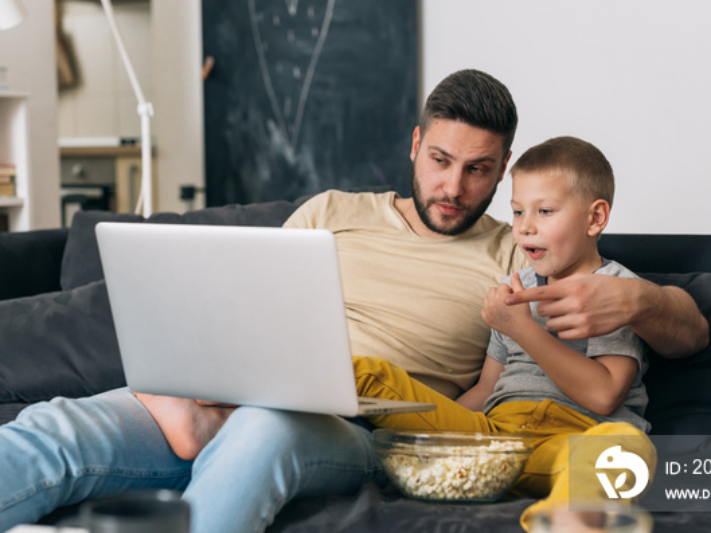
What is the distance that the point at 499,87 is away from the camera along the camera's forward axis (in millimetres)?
1771

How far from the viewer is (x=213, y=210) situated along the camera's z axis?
7.37 ft

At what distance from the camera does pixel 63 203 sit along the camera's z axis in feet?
16.0

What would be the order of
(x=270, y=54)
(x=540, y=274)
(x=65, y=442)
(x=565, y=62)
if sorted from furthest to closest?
(x=270, y=54), (x=565, y=62), (x=540, y=274), (x=65, y=442)

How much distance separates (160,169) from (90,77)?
2.82 feet

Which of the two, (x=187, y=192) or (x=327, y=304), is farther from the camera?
(x=187, y=192)

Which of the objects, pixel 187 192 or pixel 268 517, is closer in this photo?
pixel 268 517

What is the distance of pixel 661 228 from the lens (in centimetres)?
309

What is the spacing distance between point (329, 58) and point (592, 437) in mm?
2769

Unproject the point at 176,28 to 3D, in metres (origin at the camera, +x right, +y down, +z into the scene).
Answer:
(-0.88, -1.18, 4.68)

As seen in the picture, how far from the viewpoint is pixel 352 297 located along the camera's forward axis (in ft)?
5.79

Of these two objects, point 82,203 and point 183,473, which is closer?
point 183,473

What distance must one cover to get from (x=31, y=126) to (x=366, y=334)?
8.59 feet

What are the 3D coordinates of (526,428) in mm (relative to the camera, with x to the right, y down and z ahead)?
(265, 253, 1464)

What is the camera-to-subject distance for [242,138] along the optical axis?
13.0 ft

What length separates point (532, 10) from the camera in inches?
130

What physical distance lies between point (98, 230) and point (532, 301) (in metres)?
0.68

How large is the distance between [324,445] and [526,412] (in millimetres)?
362

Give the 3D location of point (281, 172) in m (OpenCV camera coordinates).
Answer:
(-0.30, -0.39, 3.90)

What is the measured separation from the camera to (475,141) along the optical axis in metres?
1.75

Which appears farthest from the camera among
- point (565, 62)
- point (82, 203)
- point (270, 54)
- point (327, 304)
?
point (82, 203)

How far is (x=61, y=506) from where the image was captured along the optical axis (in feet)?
4.46

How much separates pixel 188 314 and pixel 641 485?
0.66 metres
